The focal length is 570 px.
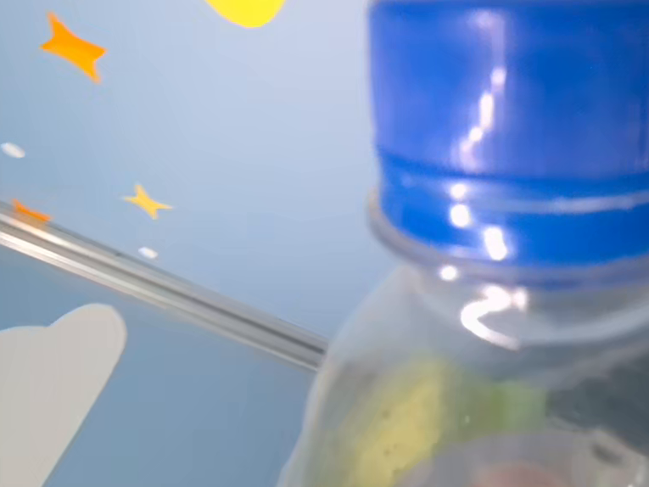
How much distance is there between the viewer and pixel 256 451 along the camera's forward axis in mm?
833

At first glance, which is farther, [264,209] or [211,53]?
[264,209]

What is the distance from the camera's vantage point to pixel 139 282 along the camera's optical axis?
853 mm

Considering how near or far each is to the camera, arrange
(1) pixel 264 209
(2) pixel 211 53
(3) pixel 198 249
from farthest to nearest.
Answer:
(3) pixel 198 249
(1) pixel 264 209
(2) pixel 211 53

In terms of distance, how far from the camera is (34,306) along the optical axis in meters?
0.835

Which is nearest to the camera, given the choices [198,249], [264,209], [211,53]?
[211,53]

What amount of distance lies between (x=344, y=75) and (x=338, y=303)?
1.244 ft

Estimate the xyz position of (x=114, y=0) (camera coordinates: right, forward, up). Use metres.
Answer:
(-0.145, 0.495, 0.171)

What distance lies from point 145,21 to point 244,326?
1.522ft

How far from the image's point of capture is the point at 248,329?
881 mm

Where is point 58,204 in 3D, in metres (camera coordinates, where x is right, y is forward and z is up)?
(-0.285, 0.798, 0.044)

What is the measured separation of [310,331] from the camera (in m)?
0.884

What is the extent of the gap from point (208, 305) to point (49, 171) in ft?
0.785

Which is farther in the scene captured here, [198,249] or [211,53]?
[198,249]

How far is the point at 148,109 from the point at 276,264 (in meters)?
0.234

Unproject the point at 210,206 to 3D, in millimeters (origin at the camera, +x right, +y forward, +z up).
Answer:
(-111, 692, 39)

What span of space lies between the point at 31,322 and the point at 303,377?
12.53 inches

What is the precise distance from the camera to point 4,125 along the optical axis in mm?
691

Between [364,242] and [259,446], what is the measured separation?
334mm

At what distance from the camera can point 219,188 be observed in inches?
25.88

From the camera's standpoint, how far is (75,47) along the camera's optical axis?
0.555 meters

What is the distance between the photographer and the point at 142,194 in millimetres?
720
